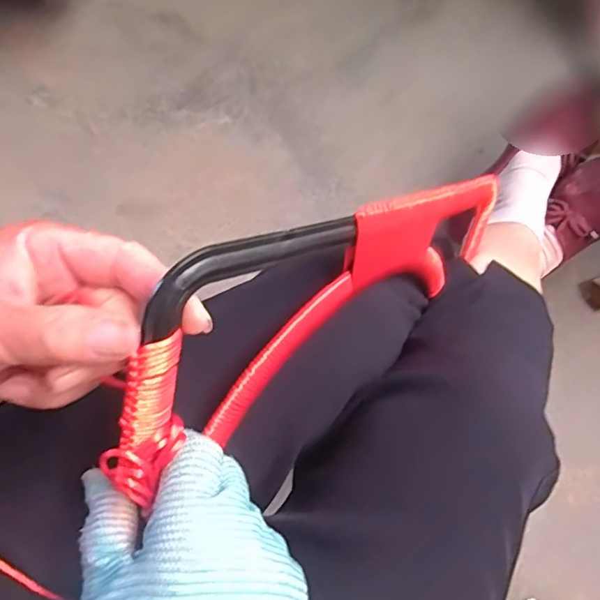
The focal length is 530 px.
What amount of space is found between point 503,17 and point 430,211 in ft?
2.627

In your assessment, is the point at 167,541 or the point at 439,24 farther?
the point at 439,24

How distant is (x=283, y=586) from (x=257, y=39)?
834 millimetres

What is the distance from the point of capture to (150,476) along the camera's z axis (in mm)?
219

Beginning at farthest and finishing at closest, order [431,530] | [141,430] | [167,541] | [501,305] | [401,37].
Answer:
1. [401,37]
2. [501,305]
3. [431,530]
4. [141,430]
5. [167,541]

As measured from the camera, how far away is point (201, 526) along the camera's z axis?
0.665ft

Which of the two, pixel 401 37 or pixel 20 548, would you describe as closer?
pixel 20 548

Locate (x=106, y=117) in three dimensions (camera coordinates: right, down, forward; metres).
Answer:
(-0.310, -0.292, 0.848)

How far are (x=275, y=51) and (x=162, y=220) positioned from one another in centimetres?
33.6

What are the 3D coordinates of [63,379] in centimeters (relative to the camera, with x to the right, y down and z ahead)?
(-9.0, 3.0, 20.2)

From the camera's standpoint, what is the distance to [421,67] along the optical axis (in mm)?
849

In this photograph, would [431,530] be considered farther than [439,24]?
No

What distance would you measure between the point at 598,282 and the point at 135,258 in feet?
2.190

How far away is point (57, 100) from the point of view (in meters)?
0.856

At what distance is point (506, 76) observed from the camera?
88.0 centimetres

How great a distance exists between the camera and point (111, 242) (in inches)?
8.41

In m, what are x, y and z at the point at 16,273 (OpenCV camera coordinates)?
(-0.111, -0.010, 0.208)

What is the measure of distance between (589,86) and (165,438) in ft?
2.201

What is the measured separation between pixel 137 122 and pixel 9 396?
69.8cm

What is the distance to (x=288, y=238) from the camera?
226 mm

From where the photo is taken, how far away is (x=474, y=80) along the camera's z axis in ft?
2.818

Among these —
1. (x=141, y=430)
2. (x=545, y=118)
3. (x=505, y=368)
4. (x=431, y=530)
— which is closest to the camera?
(x=141, y=430)

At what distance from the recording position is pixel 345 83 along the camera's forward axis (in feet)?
2.730
